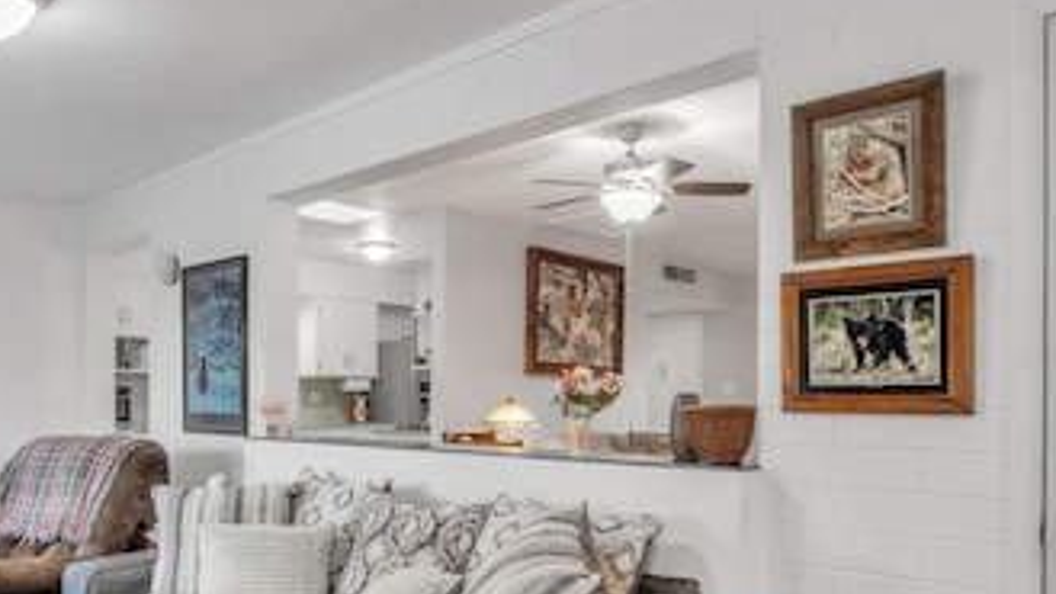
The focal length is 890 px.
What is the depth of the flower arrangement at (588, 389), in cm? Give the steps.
Edge pixels: (555, 391), (623, 391)
Real size ≈ 22.9 cm
Size in the image = 623 - 555 = 68 px
Depth = focal length · real size / size in the image = 890 · 22.9 / 68 = 299.7 cm
